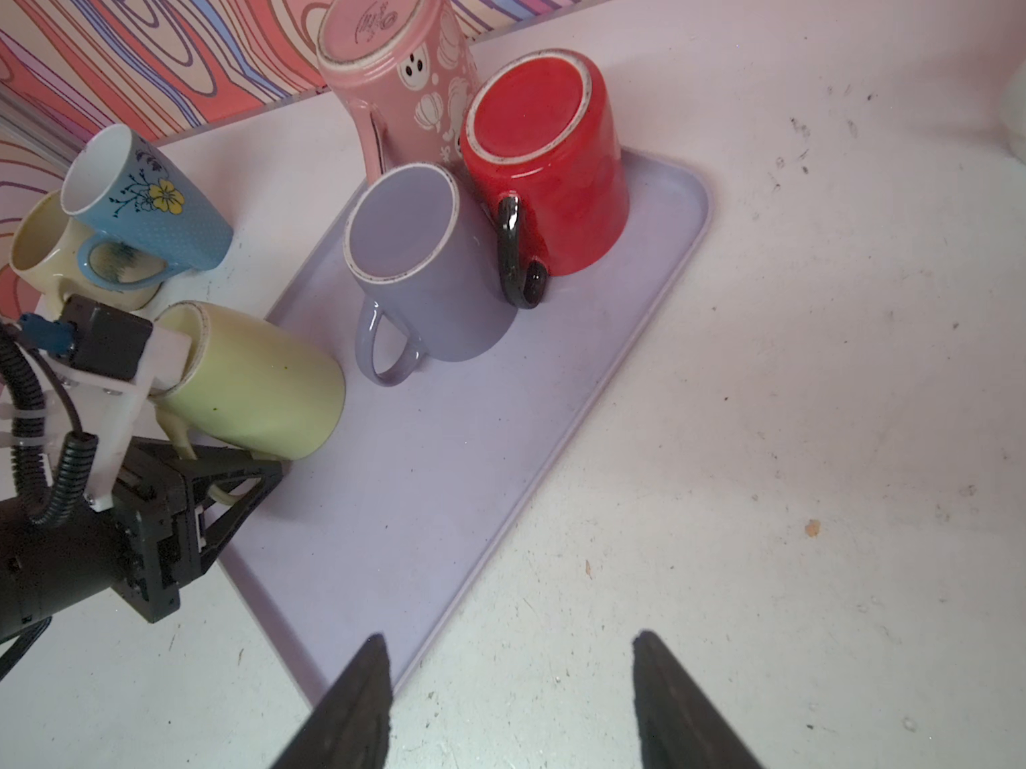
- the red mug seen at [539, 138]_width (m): 0.080
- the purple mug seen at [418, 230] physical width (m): 0.077
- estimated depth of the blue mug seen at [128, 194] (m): 0.356
